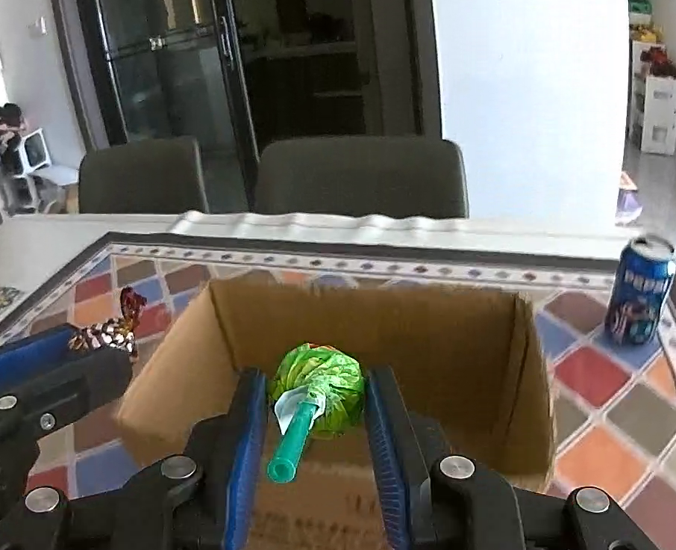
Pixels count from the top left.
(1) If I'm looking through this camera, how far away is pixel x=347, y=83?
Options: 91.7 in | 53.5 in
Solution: 91.7 in
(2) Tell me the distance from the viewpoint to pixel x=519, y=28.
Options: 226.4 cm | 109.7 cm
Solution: 109.7 cm
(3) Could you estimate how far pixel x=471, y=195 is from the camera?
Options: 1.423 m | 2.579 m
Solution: 1.423 m
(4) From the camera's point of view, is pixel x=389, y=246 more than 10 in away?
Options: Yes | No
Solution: Yes
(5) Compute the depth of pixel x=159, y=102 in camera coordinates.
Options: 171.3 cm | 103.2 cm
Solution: 171.3 cm
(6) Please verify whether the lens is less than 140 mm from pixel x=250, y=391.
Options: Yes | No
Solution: Yes
